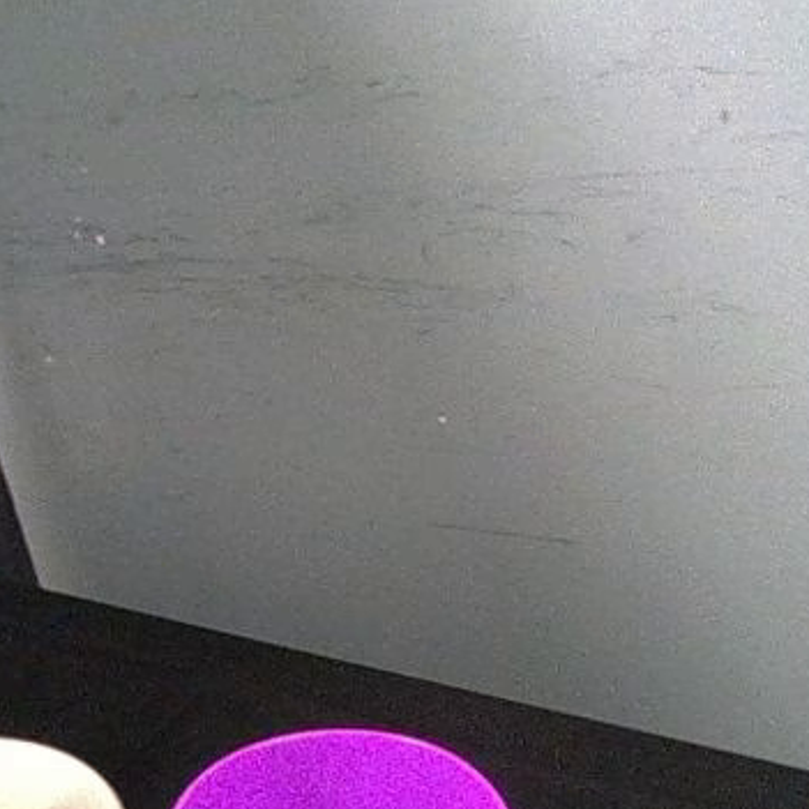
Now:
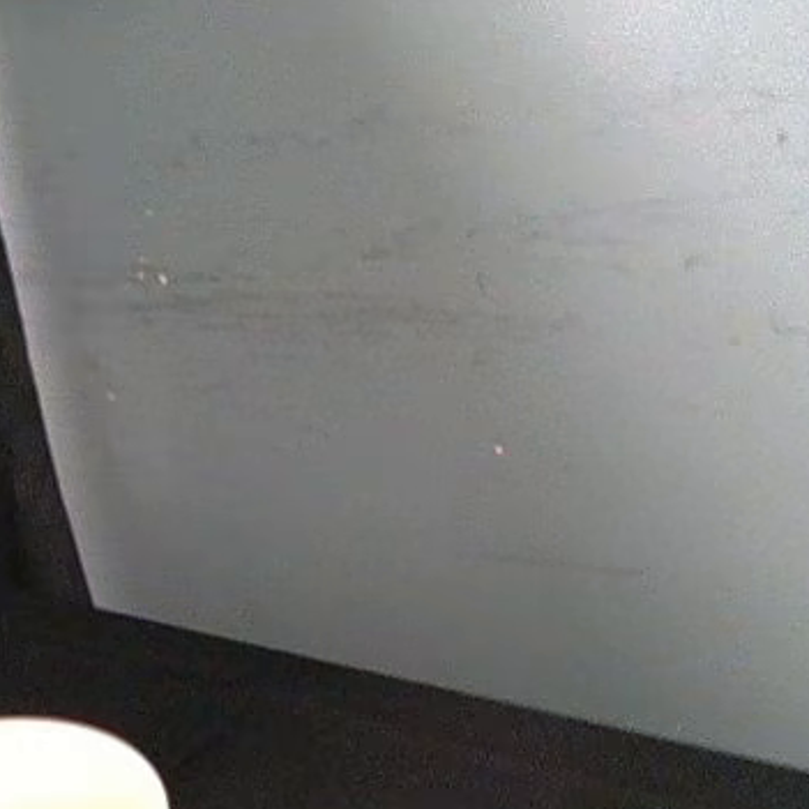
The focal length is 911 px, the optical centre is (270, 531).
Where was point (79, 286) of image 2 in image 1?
[12, 246]
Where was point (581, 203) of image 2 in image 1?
[526, 174]
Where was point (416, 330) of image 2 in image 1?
[360, 299]
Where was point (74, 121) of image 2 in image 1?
[3, 70]
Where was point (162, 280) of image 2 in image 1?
[99, 239]
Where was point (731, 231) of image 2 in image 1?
[673, 206]
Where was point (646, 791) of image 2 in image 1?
[590, 777]
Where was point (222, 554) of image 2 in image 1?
[166, 520]
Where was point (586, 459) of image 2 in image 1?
[528, 430]
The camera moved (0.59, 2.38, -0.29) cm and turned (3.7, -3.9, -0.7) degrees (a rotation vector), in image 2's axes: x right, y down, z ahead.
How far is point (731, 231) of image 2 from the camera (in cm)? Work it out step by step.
Match in image 1: (673, 206)
Lens distortion: small
Without the rotation = (673, 206) rotated by (-3.7, 3.9, 0.7) degrees = (744, 267)
Disparity in y = 267 - 231 = 36 px
Pixels from centre = 267 - 531 = -264 px
Depth = (focal length * move down - pixels from centre * move ahead) / disparity = (911 * 2.38 - (-264) * (-0.29)) / 36 = (2168.18 - 76.56) / 36 = 2091.62 / 36 = 58.1 cm
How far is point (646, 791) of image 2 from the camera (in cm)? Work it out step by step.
Match in image 1: (590, 777)
Lens distortion: small
Without the rotation = (590, 777) rotated by (-3.7, 3.9, 0.7) degrees = (665, 854)
Disparity in y = 854 - 791 = 63 px
Pixels from centre = 854 - 531 = 323 px
Depth = (focal length * move down - pixels from centre * move ahead) / disparity = (911 * 2.38 - 323 * (-0.29)) / 63 = (2168.18 - (-93.67)) / 63 = 2261.85 / 63 = 35.9 cm
